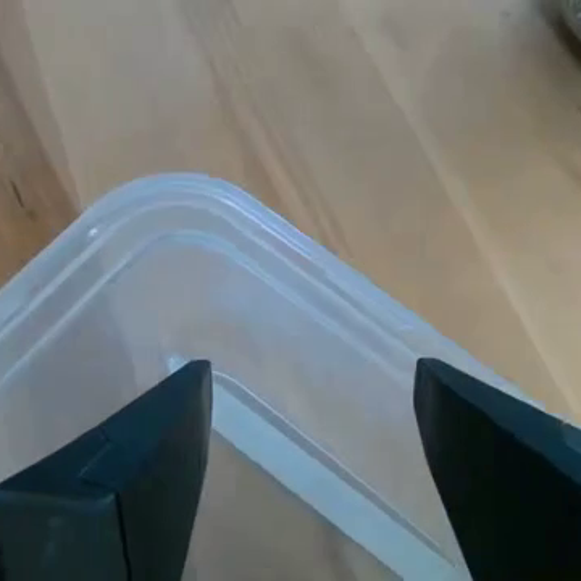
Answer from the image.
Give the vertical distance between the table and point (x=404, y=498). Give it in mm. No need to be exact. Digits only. 0
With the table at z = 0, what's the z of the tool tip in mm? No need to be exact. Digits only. 67
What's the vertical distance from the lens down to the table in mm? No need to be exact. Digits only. 175
